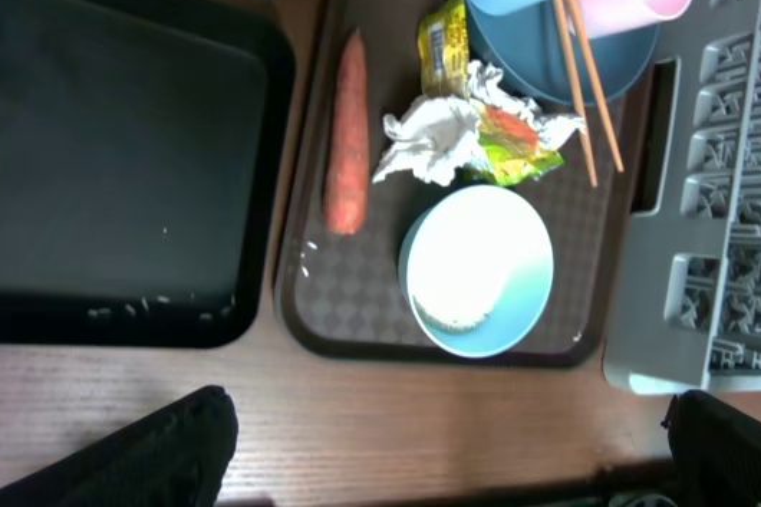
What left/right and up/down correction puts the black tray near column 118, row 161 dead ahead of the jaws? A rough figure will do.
That's 19 cm left and 0 cm up.
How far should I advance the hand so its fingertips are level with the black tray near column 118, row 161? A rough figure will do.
18 cm from the fingertips.
